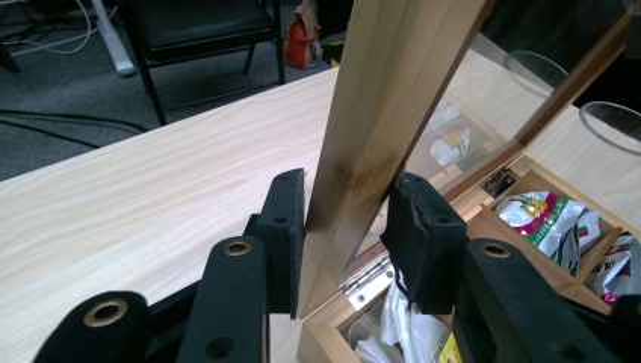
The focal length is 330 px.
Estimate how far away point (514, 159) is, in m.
0.26
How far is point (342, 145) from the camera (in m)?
0.08
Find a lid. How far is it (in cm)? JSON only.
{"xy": [418, 83], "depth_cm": 7.2}
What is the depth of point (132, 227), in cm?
27.6
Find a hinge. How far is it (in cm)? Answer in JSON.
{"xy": [371, 282], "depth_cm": 18.8}
